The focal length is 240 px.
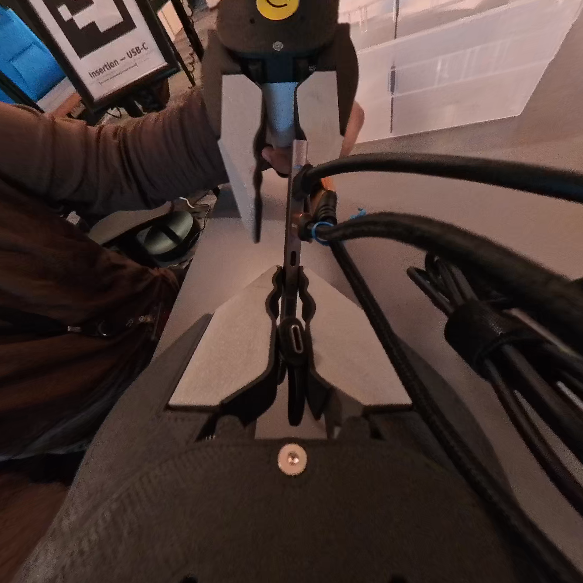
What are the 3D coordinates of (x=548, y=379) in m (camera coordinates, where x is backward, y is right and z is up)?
(-0.067, 0.070, -0.024)

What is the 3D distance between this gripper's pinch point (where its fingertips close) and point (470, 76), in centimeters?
28.6

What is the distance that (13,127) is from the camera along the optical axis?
0.925 feet

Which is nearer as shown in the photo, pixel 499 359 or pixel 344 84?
pixel 499 359

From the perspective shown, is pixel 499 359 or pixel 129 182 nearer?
pixel 499 359

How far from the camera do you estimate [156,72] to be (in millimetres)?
574

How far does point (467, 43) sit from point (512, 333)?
0.976ft

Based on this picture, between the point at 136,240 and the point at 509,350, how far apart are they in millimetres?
719

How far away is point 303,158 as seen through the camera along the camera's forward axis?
0.410 feet

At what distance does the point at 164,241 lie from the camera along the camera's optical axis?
1.531m

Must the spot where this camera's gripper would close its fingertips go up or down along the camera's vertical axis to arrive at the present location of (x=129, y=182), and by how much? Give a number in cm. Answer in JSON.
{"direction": "up", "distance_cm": 13.1}

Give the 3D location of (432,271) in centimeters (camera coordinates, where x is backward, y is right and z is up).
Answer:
(-13.8, 7.9, 1.1)

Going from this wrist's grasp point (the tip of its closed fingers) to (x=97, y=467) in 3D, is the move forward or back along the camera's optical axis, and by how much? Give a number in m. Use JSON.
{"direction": "back", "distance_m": 0.101}

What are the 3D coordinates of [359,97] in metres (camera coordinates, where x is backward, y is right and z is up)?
(-0.281, 0.079, 0.223)

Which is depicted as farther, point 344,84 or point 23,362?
point 23,362

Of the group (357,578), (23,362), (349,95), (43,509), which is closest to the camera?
(357,578)

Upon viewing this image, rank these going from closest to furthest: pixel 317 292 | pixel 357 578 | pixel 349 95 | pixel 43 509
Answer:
pixel 357 578, pixel 317 292, pixel 349 95, pixel 43 509

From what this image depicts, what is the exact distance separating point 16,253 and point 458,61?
0.531 m

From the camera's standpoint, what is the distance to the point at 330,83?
0.480 ft

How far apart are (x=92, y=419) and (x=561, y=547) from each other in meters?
0.512

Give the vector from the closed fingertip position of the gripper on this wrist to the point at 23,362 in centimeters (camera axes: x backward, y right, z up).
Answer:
(-13.4, -31.2, -9.7)

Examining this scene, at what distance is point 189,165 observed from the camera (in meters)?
0.290

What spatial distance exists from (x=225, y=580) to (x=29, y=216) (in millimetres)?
449

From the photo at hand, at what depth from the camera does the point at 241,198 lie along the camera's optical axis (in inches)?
5.80

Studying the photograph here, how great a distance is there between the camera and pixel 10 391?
27.8 cm

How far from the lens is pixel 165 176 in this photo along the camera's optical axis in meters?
0.307

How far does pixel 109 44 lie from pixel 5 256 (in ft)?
1.863
